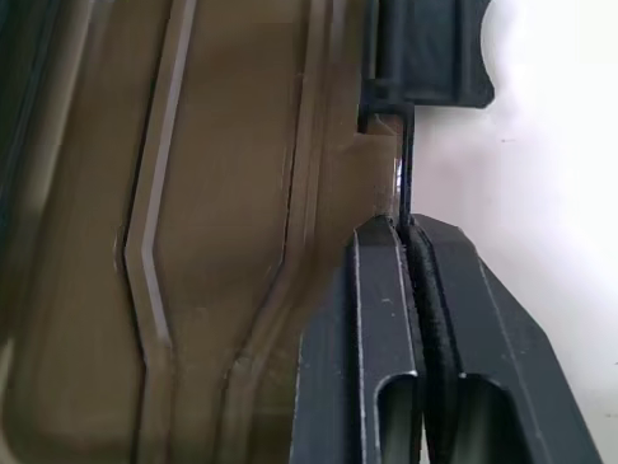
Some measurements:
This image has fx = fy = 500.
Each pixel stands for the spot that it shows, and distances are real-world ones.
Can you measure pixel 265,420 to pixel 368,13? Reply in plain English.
Pixel 265,420 and pixel 368,13 are 89 millimetres apart.
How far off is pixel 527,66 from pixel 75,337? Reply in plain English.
Pixel 75,337 and pixel 527,66 are 125 millimetres apart.
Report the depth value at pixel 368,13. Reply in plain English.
Seen from the camera, pixel 368,13 lies at a depth of 111 millimetres.
